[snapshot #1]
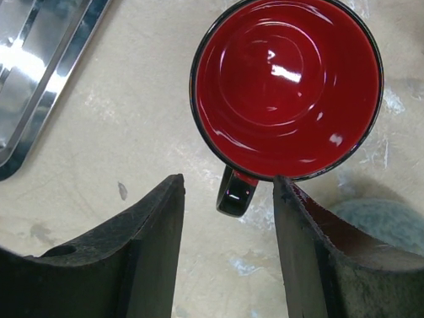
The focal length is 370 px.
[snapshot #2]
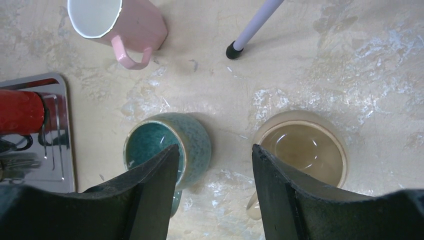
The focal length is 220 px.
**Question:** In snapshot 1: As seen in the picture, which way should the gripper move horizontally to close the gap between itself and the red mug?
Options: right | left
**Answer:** right

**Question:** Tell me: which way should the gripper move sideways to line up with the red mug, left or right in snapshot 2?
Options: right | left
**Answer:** left

